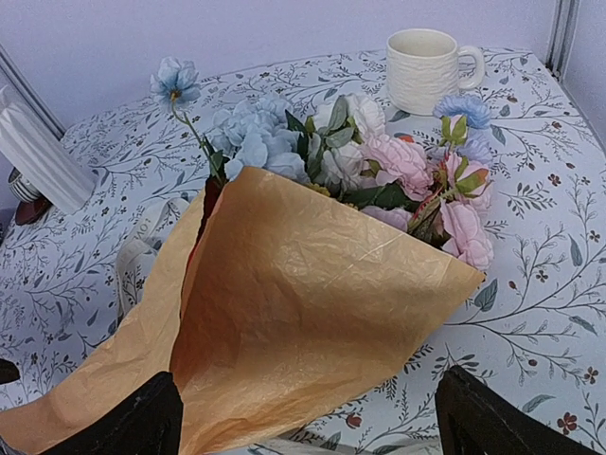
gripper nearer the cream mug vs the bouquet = The bouquet.
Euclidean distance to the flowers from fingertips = 8.0 in.
